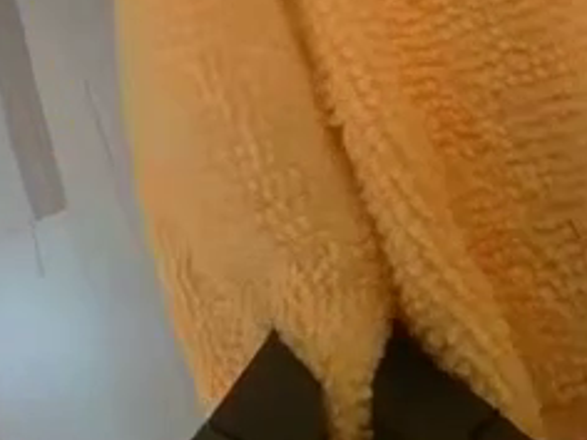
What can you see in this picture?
A close-up of a fluffy orange towel, with dark gripper fingers at the bottom edge and a pale surface on the left.
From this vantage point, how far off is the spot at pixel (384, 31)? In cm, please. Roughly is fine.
9
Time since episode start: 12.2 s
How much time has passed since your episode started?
12.2 s have passed since the episode started.
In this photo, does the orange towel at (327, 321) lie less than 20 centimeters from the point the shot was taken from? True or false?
True
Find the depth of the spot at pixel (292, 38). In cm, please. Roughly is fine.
10
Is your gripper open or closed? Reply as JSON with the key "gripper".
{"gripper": "closed"}
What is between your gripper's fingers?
an orange towel
